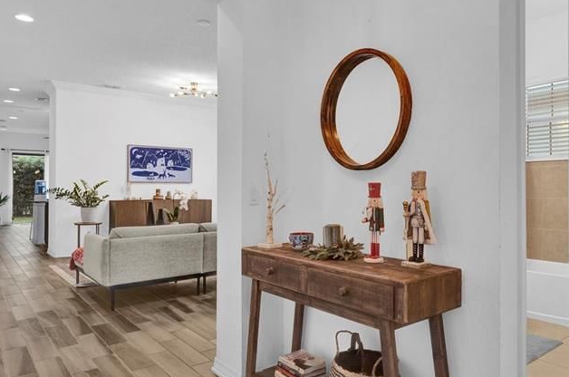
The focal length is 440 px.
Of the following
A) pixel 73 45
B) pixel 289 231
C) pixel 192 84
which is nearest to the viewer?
pixel 289 231

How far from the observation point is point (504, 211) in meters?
1.57

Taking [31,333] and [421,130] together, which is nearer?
[421,130]

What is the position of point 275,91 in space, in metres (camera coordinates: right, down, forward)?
(-0.04, -0.59, 2.74)

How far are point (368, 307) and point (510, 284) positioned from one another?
0.56 meters

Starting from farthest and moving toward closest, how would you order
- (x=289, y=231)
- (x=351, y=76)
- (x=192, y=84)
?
(x=192, y=84) → (x=289, y=231) → (x=351, y=76)

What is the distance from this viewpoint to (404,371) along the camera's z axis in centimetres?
196

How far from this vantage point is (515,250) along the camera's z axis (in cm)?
160

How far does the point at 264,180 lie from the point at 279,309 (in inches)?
31.3

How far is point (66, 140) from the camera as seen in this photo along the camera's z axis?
24.2 feet

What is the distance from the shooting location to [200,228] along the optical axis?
16.5 ft

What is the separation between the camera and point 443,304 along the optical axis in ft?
5.34

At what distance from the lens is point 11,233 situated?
11.6 m

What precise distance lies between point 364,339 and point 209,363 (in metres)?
1.26

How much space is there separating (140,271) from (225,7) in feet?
9.03

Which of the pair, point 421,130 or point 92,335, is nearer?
point 421,130

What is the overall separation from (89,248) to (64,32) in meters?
2.27

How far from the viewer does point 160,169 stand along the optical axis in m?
8.31

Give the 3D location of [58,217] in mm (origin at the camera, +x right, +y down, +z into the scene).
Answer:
(-3448, 443, 7451)

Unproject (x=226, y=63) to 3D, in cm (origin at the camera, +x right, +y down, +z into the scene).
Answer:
(-33, -76, 277)

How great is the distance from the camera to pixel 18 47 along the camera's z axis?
562cm

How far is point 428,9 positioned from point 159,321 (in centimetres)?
332

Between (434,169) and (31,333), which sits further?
(31,333)
